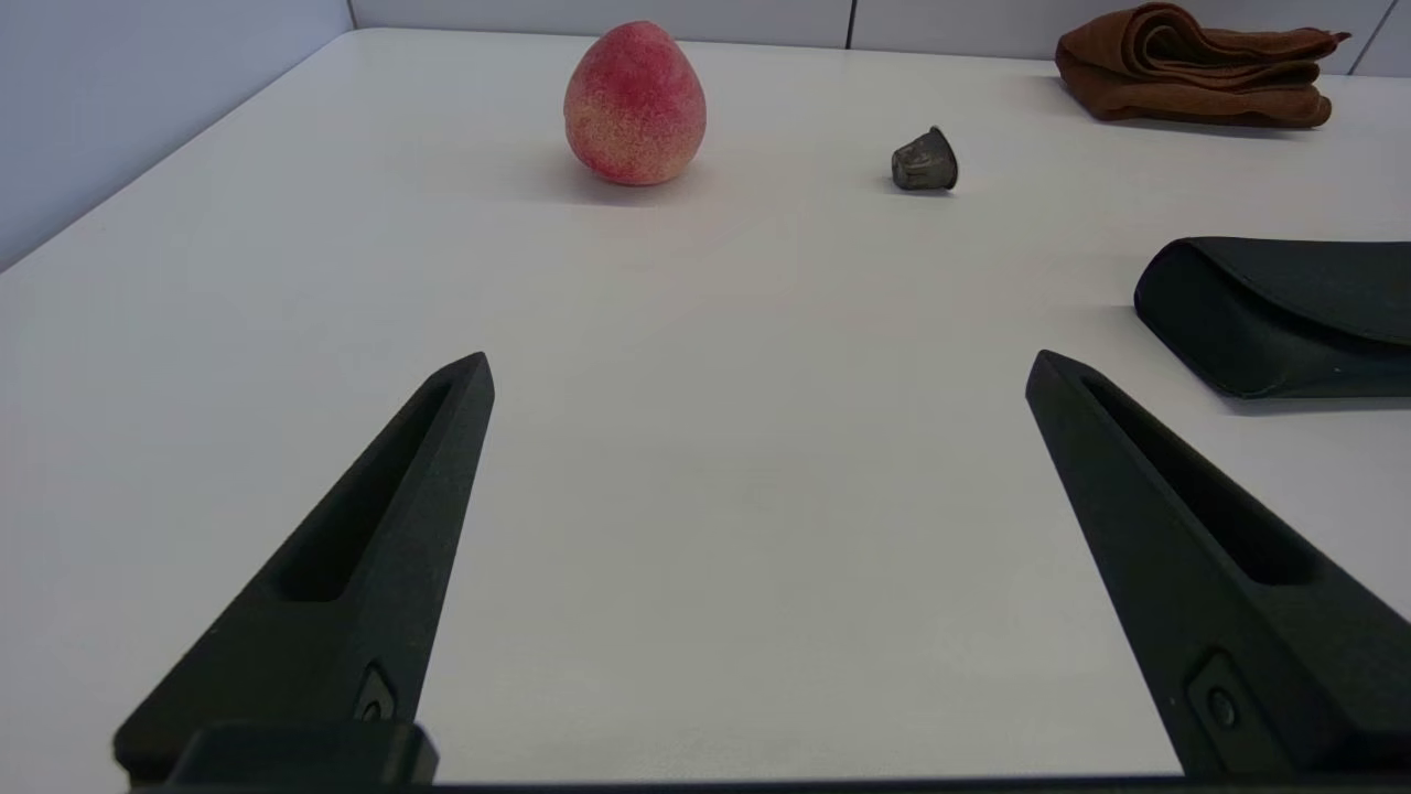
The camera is 6.9 inches above the work surface.
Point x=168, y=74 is 1.3 inches above the work surface.
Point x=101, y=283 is 0.0 inches above the work surface.
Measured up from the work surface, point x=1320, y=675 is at 4.6 inches.
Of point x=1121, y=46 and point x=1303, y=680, point x=1303, y=680 is higher.
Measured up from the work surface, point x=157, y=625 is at 0.0 inches.
